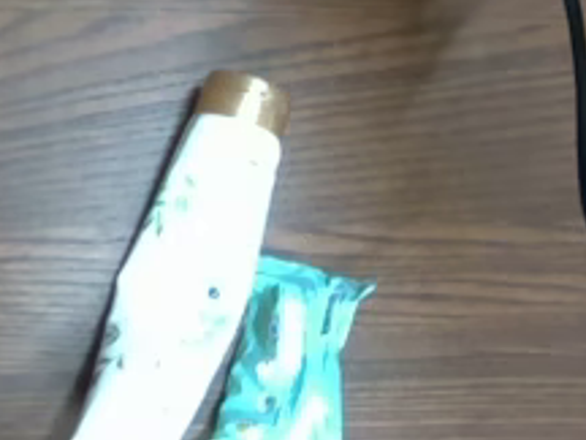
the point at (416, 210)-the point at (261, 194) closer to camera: The point at (261, 194).
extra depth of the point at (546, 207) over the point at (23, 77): 8.3 cm.
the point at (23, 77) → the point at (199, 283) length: 14.7 cm.
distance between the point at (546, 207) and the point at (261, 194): 18.6 cm.
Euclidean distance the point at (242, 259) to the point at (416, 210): 12.2 cm.
